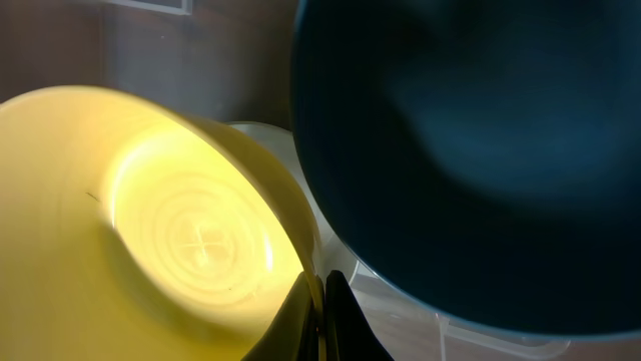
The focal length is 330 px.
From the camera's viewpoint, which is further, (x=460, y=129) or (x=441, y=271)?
(x=460, y=129)

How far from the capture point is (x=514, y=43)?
14.6 centimetres

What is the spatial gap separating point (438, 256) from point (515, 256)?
0.036m

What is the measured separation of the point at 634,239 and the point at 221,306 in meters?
0.168

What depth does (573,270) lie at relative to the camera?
13.0cm

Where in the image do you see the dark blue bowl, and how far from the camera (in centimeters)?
(471,150), 16.1 centimeters

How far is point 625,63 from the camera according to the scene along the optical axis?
0.136 meters

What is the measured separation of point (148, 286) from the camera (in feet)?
0.451

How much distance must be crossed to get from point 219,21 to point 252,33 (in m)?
0.023

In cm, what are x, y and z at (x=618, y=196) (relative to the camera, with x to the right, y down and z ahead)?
(12.9, 0.7, 13.8)

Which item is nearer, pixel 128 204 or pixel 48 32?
pixel 128 204

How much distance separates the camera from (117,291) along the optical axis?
13.4cm

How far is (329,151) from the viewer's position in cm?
13.1

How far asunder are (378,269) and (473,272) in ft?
0.146

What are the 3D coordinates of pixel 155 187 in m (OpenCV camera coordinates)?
(-0.063, 0.003, 0.126)

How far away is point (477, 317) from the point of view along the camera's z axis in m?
0.117

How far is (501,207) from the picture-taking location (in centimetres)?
15.8

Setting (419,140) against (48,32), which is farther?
(48,32)
